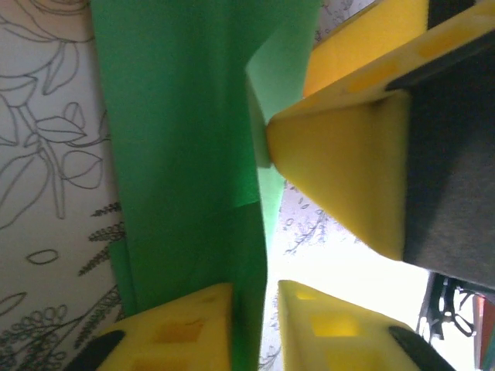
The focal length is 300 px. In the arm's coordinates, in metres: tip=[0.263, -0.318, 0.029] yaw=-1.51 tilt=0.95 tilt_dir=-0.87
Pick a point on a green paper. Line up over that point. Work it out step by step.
Green paper: at (174, 58)
Going straight down, the gripper lands at: (255, 296)
Error right in the image: about -0.025 m
Error up in the image: about 0.070 m
Image right, in the arm's axes = (cos(yaw), sin(yaw)) = (cos(-1.51), sin(-1.51)) = (0.061, -0.998)
Image up, in the arm's axes = (-sin(yaw), cos(yaw)) = (0.998, 0.061)
Move = error right * image right + error up * image up = -0.025 * (0.061, -0.998) + 0.070 * (0.998, 0.061) = (0.068, 0.029) m
New position = tip + move = (0.263, -0.318) + (0.068, 0.029) = (0.331, -0.289) m
Length of the move = sqrt(0.068^2 + 0.029^2) = 0.074 m
Lined up already (within 0.02 m)? 0.074 >= 0.02, so no
